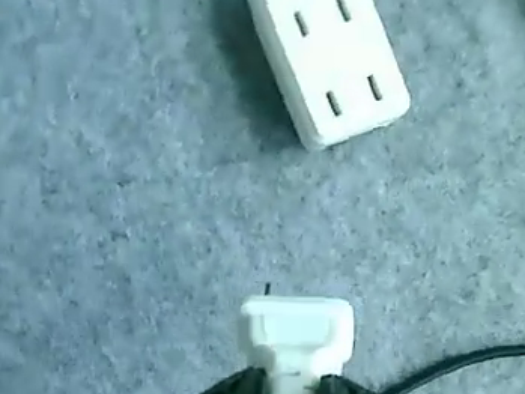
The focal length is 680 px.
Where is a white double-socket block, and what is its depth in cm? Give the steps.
Position in the image: (328, 41)
Edges: (267, 54), (377, 10)
Apparent size = √((377 − 267)² + (54 − 10)²) = 118 px
True size ≈ 3.1 cm
Distance = focal length × true size / apparent size = 680 × 3.1 / 118 = 17.9 cm
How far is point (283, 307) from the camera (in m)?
0.134
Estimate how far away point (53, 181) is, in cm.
18.2
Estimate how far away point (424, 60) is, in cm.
20.2
